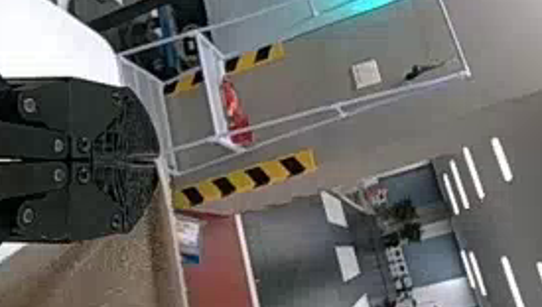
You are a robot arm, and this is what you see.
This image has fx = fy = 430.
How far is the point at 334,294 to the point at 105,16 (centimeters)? Looks like 451.1 centimeters.
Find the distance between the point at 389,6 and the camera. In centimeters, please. That's 214.0 centimeters.
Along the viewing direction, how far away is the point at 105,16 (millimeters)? Looks like 2008 millimeters.
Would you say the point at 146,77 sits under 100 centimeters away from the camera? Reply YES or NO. NO
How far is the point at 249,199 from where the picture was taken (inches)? Roughly 99.7 inches.
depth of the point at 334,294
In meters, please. About 5.452 meters.
